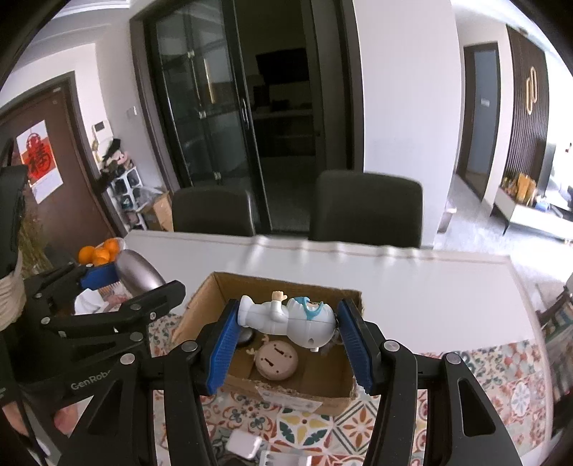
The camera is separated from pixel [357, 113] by 40.1 in.
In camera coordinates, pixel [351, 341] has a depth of 3.4 in.
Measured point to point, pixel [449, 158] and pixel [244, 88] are 53.5 in apart.
